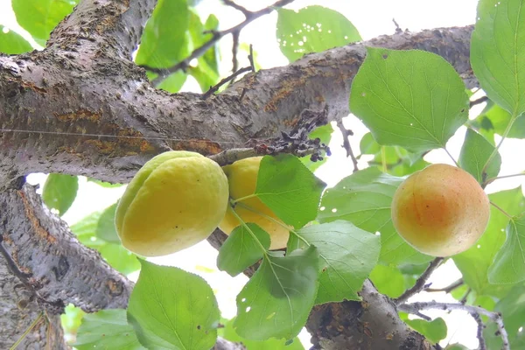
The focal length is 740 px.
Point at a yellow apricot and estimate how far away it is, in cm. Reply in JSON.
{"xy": [171, 204], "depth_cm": 27.8}
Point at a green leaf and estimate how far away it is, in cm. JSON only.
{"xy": [409, 98], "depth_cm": 32.5}
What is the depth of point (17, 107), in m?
0.280
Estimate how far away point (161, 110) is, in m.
0.333
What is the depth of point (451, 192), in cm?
31.4
